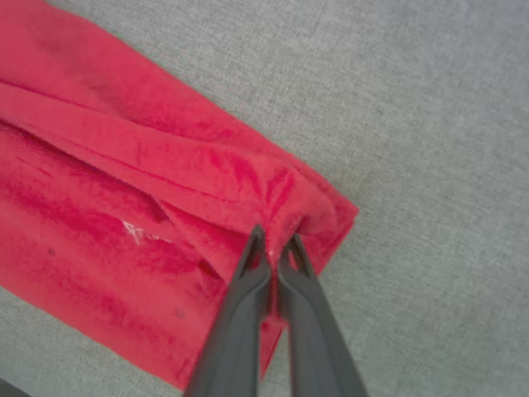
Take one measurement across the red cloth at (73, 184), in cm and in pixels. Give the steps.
Actual size ≈ 14.1 cm
Edge pixels: (10, 289), (149, 60)
Apparent size = √((149 - 10)² + (289 - 60)²) = 268 px
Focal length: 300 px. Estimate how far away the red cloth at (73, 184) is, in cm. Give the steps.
Distance = focal length × actual size / apparent size = 300 × 14.1 / 268 = 15.8 cm
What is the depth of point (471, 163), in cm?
14.3
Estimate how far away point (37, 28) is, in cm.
14.5
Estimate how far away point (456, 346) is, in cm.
14.5
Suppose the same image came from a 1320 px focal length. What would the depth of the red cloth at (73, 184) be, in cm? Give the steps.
Distance = focal length × actual size / apparent size = 1320 × 14.1 / 268 = 69.4 cm
